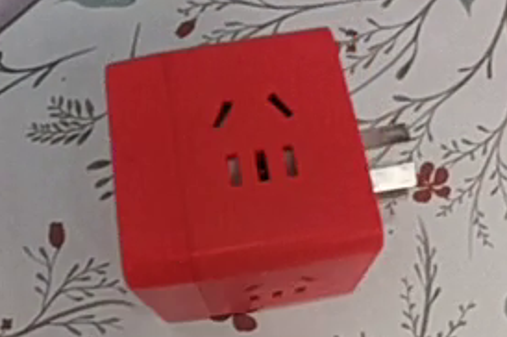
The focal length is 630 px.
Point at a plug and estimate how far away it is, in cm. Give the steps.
Pixel: (248, 189)
Opposite edges: (115, 195), (365, 159)
Span in the image = √((365 − 115)² + (195 − 159)²) = 253 px
True span ≈ 5.7 cm
Depth = focal length × true span / span in the image = 630 × 5.7 / 253 = 14.2 cm
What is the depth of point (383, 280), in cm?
18.6
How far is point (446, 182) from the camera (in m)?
0.20
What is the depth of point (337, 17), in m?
0.22
